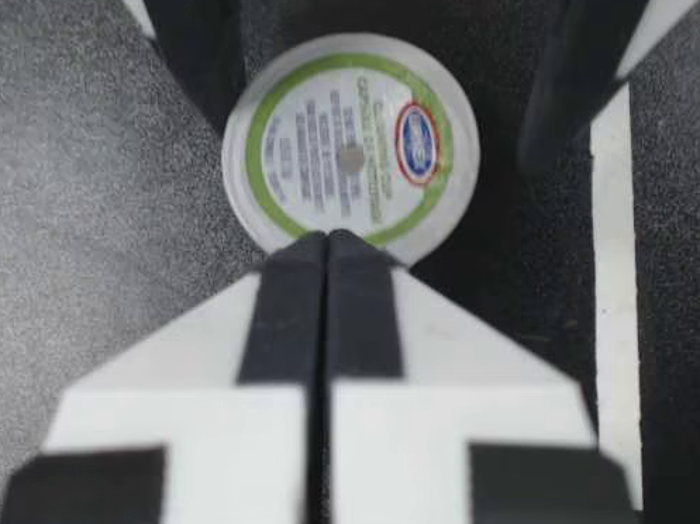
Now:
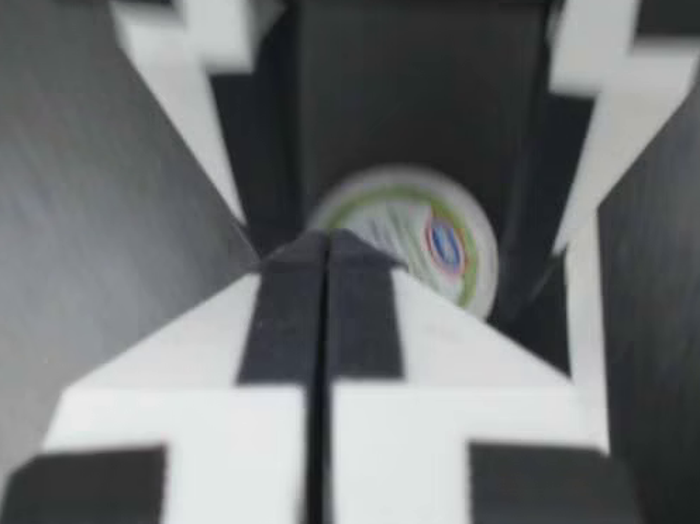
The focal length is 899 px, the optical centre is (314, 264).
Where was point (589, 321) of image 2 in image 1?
[617, 215]
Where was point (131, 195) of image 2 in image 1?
[48, 68]
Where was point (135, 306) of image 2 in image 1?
[58, 207]
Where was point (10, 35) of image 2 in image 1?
out of view
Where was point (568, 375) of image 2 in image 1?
[591, 281]
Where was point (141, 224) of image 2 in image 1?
[61, 105]
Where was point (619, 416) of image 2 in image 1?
[653, 330]
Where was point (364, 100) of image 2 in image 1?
out of view
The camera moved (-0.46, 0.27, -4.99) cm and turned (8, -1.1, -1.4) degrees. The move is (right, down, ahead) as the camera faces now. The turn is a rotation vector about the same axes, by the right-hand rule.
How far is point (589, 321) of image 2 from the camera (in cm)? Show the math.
Match in image 1: (617, 215)
Lens distortion: small
With the camera's turn undone = (617, 215) rotated by (-8, 1.1, 1.4) degrees = (637, 349)
Parallax in x = 637 − 589 = 48 px
Pixels from centre = 637 − 314 = 323 px
Depth = (focal length × move right − pixels from centre × move ahead) ÷ parallax = (899 × (-0.46) − 323 × (-4.99)) ÷ 48 = (-413.54 − (-1611.77)) ÷ 48 = 1198.23 ÷ 48 = 25.0 cm
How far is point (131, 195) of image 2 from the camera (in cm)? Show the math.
Match in image 1: (48, 68)
Lens distortion: small
With the camera's turn undone = (48, 68) rotated by (-8, 1.1, 1.4) degrees = (75, 191)
Parallax in x = 75 − 131 = -56 px
Pixels from centre = 75 − 314 = -239 px
Depth = (focal length × move right − pixels from centre × move ahead) ÷ parallax = (899 × (-0.46) − (-239) × (-4.99)) ÷ (-56) = (-413.54 − 1192.61) ÷ (-56) = -1606.15 ÷ (-56) = 28.7 cm
